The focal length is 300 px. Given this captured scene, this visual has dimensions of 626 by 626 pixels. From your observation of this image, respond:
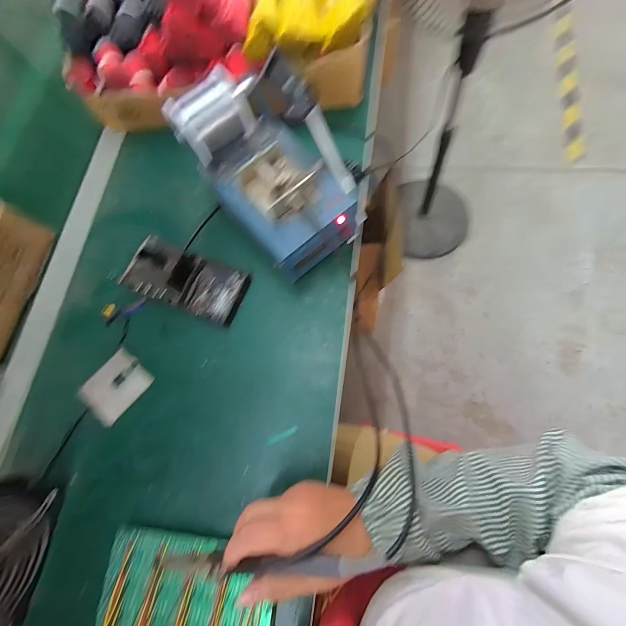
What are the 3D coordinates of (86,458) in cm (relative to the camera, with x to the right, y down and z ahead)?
(-27.1, 17.6, 36.0)

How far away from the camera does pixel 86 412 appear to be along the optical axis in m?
0.37

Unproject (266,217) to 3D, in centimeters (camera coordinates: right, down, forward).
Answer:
(-5.0, -10.5, 34.1)

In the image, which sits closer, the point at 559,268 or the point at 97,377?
the point at 97,377

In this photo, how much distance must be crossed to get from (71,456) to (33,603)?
0.15 m

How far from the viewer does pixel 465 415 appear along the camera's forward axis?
3.250 feet

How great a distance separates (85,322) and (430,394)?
0.95 meters

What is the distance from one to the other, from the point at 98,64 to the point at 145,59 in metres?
0.06

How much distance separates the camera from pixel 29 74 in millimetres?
764

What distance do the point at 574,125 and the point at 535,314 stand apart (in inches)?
36.52

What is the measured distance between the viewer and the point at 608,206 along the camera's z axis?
109.7 centimetres

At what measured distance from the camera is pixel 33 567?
317 mm

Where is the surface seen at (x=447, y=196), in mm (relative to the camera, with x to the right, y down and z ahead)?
(509, -431, 1121)

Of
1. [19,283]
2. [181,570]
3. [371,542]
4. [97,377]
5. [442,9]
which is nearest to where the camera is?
[371,542]

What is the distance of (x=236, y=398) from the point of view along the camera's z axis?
1.199 feet

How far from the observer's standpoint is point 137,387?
0.38m

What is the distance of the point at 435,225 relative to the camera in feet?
3.77

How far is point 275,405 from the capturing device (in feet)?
1.18

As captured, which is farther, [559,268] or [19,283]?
[559,268]

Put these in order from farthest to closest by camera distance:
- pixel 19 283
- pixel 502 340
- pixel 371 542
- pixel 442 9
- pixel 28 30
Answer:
pixel 502 340
pixel 28 30
pixel 442 9
pixel 19 283
pixel 371 542

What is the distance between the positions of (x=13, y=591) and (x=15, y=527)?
6.7 cm

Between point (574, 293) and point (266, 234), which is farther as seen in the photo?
point (574, 293)

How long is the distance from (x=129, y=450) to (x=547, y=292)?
1.36m
